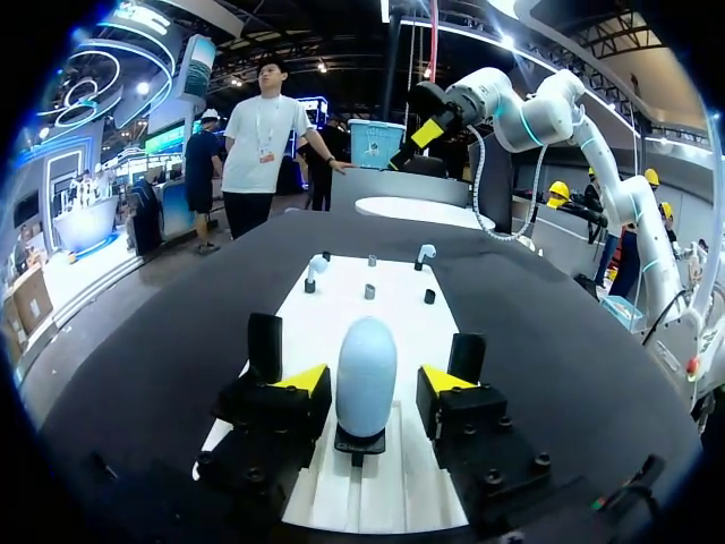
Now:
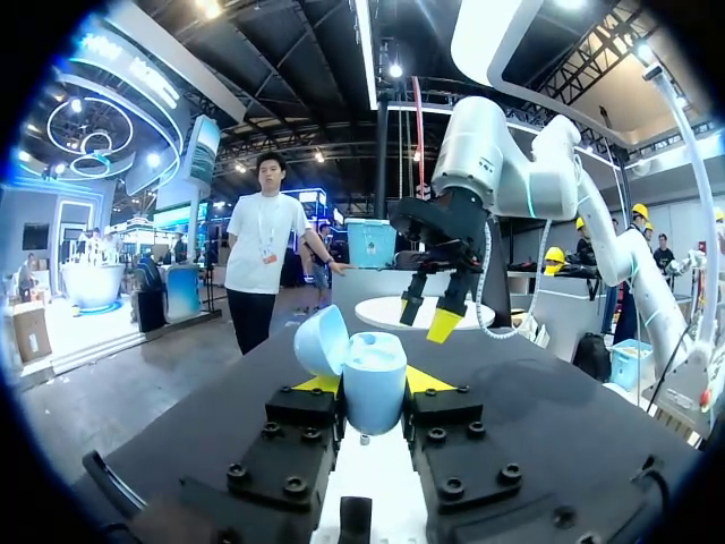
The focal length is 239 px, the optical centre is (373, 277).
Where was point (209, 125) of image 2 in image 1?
[203, 42]
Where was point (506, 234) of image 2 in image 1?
[515, 162]
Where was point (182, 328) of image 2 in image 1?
[179, 243]
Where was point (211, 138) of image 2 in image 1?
[205, 55]
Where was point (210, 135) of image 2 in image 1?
[204, 52]
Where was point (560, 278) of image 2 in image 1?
[562, 212]
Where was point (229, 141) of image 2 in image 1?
[224, 57]
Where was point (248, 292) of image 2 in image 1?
[245, 193]
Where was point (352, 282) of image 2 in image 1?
[353, 181]
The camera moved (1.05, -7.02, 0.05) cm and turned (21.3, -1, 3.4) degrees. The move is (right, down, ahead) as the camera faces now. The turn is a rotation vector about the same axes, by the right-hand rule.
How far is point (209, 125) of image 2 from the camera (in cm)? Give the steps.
Match in image 1: (203, 42)
Lens distortion: too large to triangulate
Depth by eye: about 226.5 cm
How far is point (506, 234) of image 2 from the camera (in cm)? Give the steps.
Match in image 1: (515, 162)
Lens distortion: too large to triangulate
Depth by eye: about 599.3 cm
